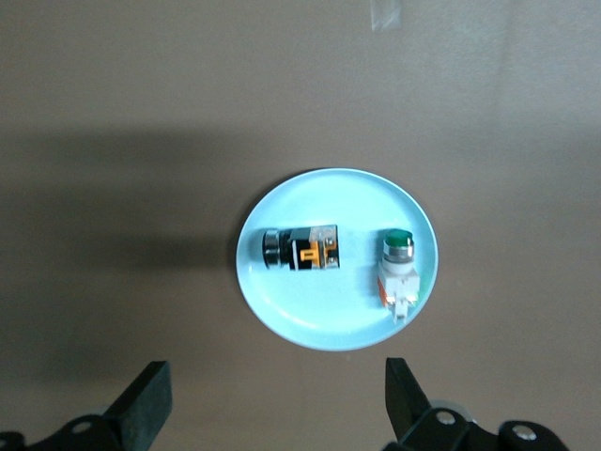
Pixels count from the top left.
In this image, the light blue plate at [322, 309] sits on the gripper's right.
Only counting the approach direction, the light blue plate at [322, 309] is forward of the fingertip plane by 20 centimeters.
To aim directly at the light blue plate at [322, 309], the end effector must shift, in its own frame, down.
